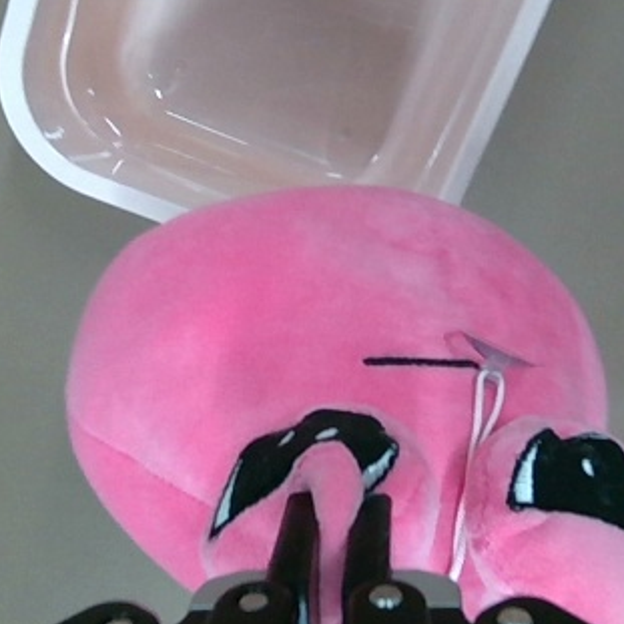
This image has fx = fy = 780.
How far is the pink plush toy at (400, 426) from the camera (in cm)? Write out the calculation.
True size ≈ 15.5 cm
Edge pixels: (80, 455), (605, 409)
Size in the image = √((605 - 80)² + (455 - 409)²) = 527 px
Distance from the camera = focal length · true size / size in the image = 780 · 15.5 / 527 = 22.9 cm
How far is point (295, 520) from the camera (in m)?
0.15
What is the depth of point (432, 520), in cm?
17.6
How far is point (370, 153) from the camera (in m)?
0.52
